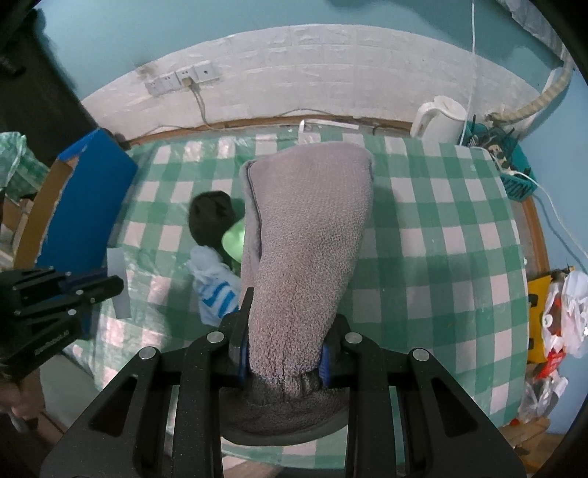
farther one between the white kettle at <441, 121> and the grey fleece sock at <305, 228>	white kettle
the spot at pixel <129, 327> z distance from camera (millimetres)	224
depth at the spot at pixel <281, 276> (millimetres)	91
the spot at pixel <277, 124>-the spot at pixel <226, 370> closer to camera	spot at pixel <226, 370>
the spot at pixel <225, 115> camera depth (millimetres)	840
